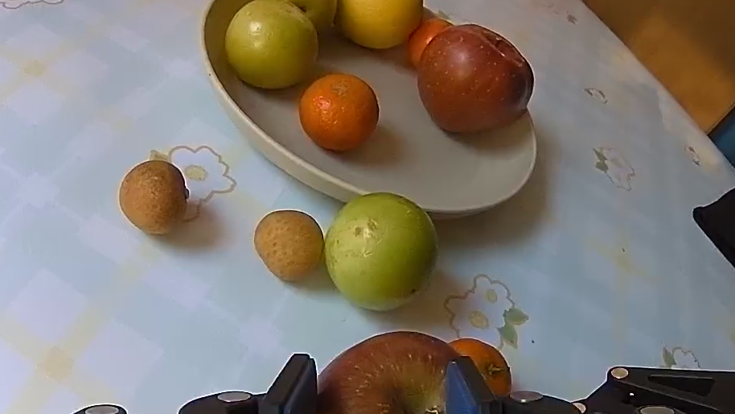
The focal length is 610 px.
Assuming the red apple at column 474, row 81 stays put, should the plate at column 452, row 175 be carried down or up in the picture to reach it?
up
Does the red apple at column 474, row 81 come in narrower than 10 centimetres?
yes
